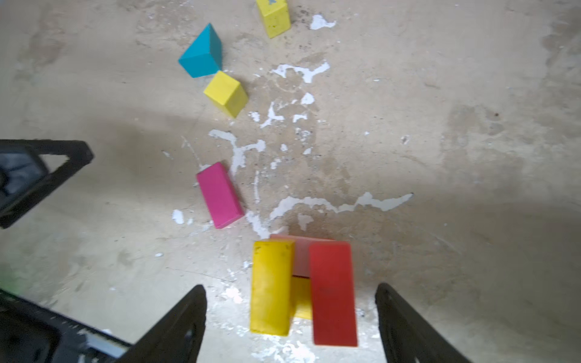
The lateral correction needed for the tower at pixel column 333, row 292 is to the right.
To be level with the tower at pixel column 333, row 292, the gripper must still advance 28 mm.
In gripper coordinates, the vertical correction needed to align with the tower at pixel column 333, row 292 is 36 mm down.
